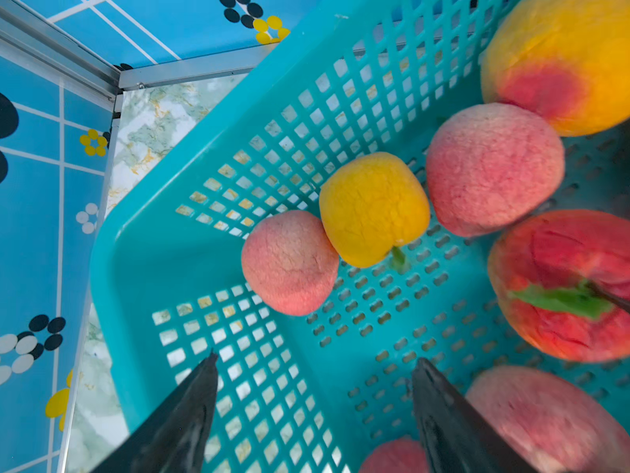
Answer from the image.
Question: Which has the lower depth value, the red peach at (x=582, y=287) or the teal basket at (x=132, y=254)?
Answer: The red peach, I think.

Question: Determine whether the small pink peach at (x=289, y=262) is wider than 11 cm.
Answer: No.

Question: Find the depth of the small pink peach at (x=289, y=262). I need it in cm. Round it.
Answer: About 15 cm from the camera.

